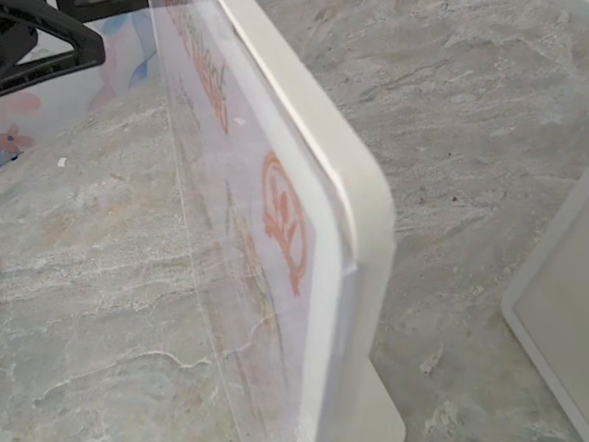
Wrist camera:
1. Say which is more distant from the camera: the point at x=542, y=257 or the point at x=483, y=306. Answer in a sentence.
I think the point at x=483, y=306.
2. Compute the depth of the point at x=4, y=274 in camera coordinates. Tell me briefly.
20.9 in from the camera.
3. What's the distance from my viewpoint to the point at x=130, y=146? Answer in a sentence.
It's 23.7 in away.
4. Is the point at x=411, y=147 less than 47 in away from where the picture was taken?
yep
5. If you stretched a string from the point at x=348, y=300 straight to the point at x=130, y=146, how long would it be? Tell me briefly.
Just about 22.1 in.
6. Find the depth of the point at x=346, y=145. Answer in a sentence.
The point at x=346, y=145 sits about 3.7 in away.
